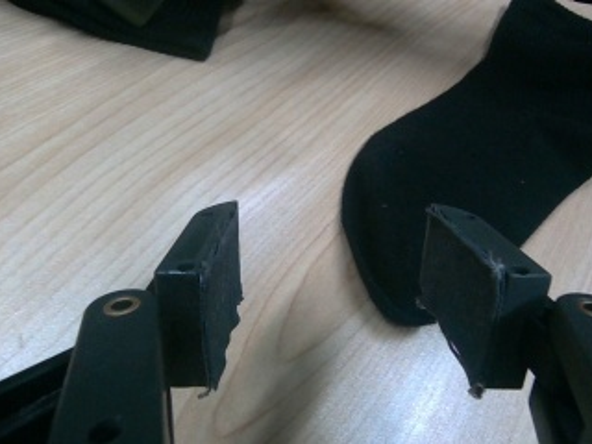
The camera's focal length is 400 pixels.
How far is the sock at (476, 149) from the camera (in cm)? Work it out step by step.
Physical span ≈ 8.0 cm
Edge pixels: (434, 99), (537, 223)
Apparent span = sqrt((537 - 434)^2 + (223 - 99)^2) = 161 px
Distance = focal length * physical span / apparent span = 400 * 8.0 / 161 = 19.9 cm
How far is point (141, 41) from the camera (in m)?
0.190
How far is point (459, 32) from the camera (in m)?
0.251
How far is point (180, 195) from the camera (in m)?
0.152
